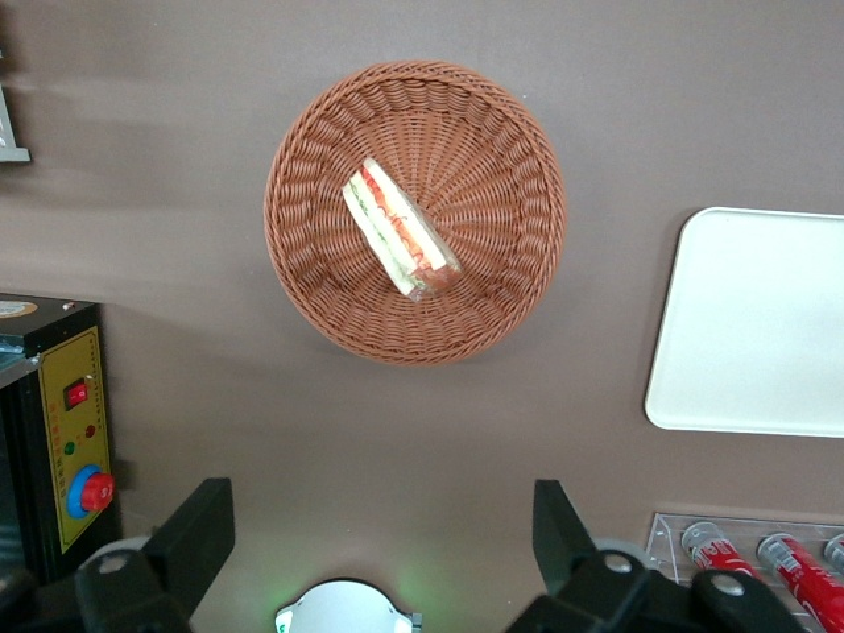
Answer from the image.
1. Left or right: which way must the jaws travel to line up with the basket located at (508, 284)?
Right
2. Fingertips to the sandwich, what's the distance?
32.1 cm
